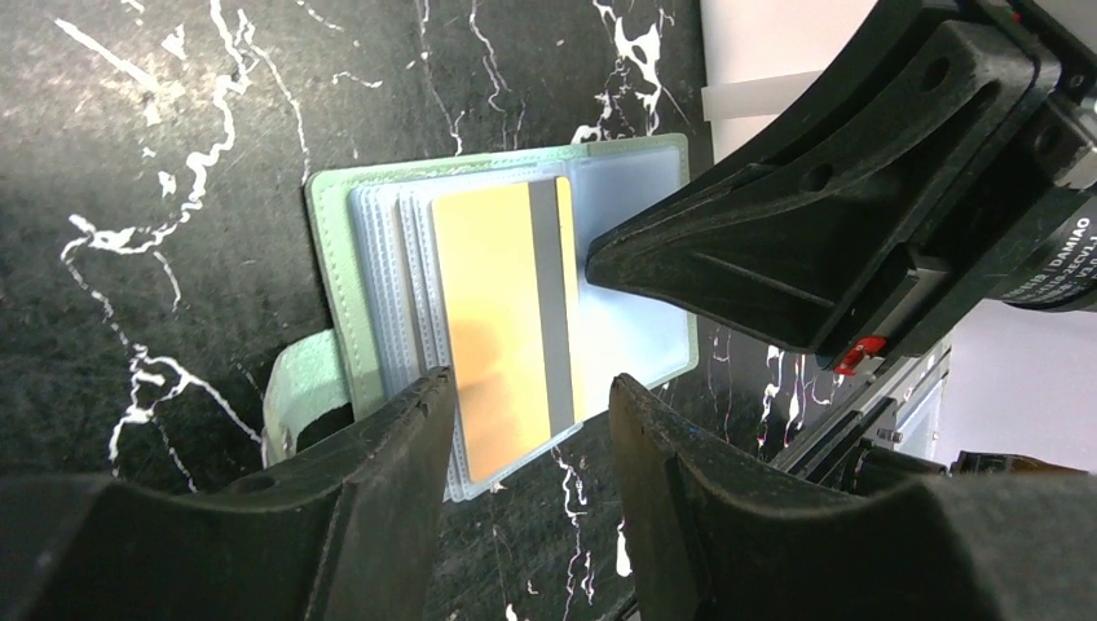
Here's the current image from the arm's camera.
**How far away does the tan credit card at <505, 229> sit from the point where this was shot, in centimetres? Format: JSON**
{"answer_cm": 16.7}

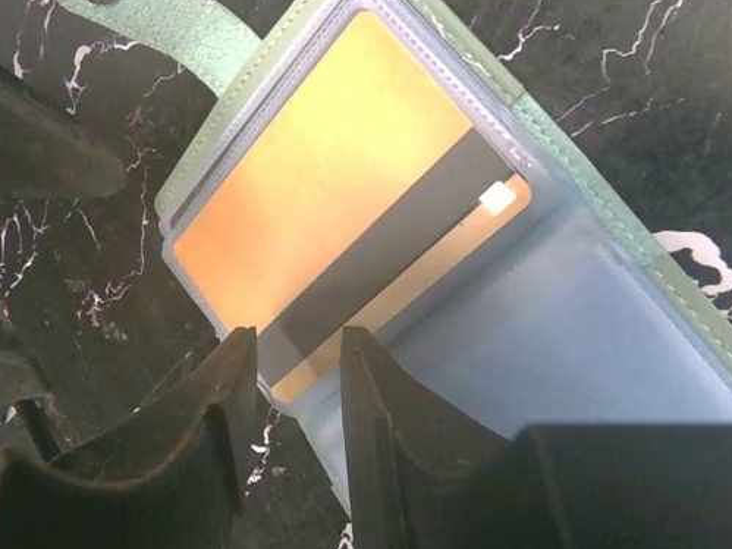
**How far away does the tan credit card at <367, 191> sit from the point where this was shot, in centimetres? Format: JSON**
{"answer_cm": 14.2}

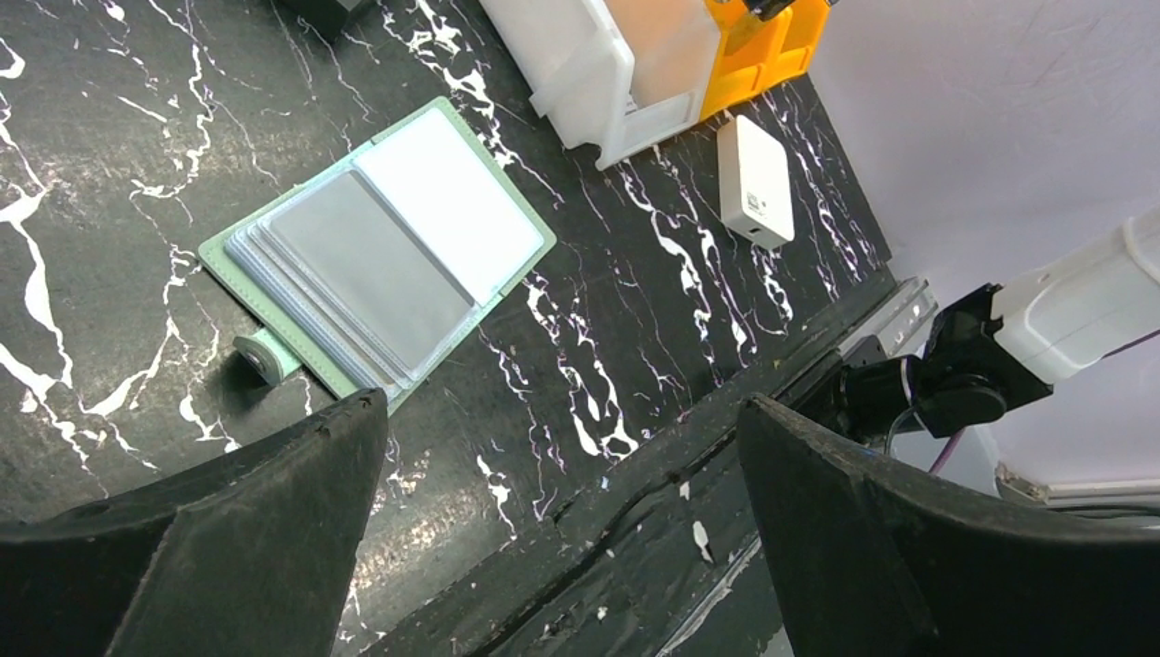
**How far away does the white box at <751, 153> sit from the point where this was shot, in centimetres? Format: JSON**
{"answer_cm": 49.7}

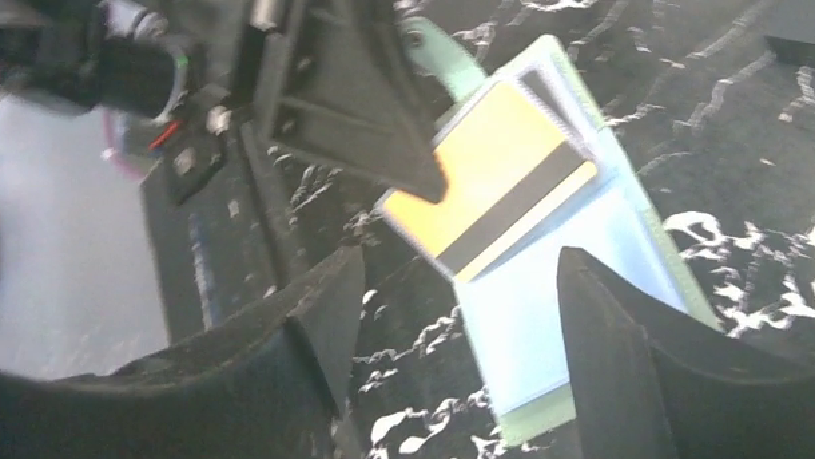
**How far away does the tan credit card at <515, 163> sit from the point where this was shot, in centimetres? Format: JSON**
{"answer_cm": 24.7}

